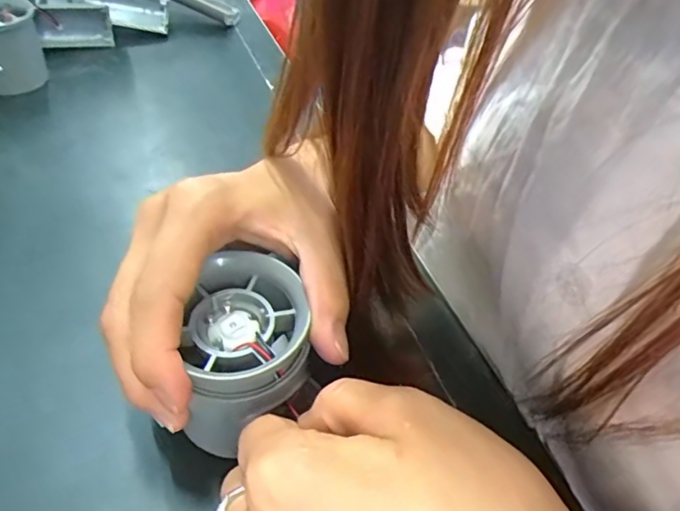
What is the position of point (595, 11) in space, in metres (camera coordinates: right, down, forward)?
(0.071, -0.068, 0.153)

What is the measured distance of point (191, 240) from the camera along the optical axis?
175 mm

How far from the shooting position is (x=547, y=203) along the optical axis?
0.552 feet

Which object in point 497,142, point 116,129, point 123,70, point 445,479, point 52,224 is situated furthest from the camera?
point 123,70

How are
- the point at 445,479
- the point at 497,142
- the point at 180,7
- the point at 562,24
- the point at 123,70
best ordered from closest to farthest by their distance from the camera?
the point at 445,479
the point at 562,24
the point at 497,142
the point at 123,70
the point at 180,7

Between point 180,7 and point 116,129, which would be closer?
point 116,129

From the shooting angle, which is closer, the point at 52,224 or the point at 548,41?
the point at 548,41

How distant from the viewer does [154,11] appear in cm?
47.3

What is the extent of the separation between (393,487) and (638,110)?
111 mm

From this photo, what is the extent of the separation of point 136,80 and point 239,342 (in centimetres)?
30.0

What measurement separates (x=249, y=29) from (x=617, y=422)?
17.87 inches

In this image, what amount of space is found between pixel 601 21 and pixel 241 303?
0.146 meters

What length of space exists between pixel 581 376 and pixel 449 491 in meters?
0.053

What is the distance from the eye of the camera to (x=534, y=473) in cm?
13.6

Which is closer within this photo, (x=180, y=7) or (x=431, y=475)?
(x=431, y=475)

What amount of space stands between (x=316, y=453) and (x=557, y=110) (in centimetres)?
12.1

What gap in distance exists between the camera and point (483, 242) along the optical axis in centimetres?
21.4

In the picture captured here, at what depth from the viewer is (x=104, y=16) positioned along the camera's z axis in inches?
17.19

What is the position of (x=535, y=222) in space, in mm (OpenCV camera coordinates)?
(62, -11, 173)

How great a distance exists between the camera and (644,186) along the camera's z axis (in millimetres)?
136

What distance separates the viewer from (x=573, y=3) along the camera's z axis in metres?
0.162

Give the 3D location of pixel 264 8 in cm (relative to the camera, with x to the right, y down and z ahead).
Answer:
(-18.7, -60.4, 130.2)

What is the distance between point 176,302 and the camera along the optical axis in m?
0.166
